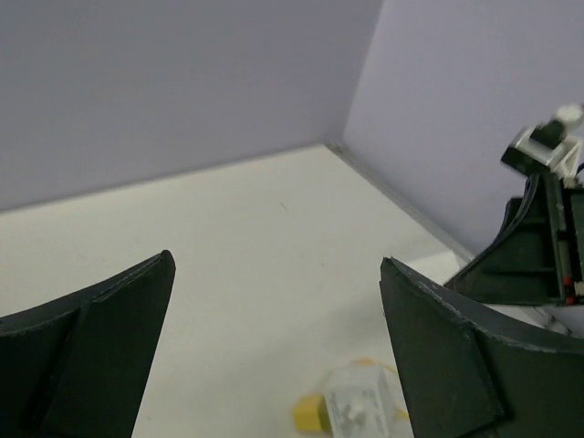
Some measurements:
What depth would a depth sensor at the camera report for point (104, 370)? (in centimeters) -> 9.5 centimetres
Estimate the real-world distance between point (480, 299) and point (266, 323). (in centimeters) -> 32.3 centimetres
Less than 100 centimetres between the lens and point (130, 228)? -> yep
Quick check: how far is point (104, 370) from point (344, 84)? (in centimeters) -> 83.8 centimetres
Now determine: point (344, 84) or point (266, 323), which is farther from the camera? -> point (344, 84)
